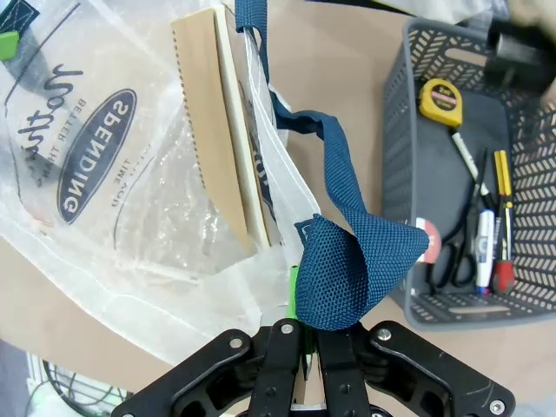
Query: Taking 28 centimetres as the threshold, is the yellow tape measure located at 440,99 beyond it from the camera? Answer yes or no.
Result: yes
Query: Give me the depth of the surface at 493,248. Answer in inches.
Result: 14.2 inches
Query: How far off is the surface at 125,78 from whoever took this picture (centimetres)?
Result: 40.1 centimetres
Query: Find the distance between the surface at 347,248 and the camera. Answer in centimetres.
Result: 11.7 centimetres
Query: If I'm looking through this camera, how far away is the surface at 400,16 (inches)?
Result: 15.3 inches
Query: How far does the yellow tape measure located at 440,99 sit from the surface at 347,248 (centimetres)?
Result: 35.3 centimetres
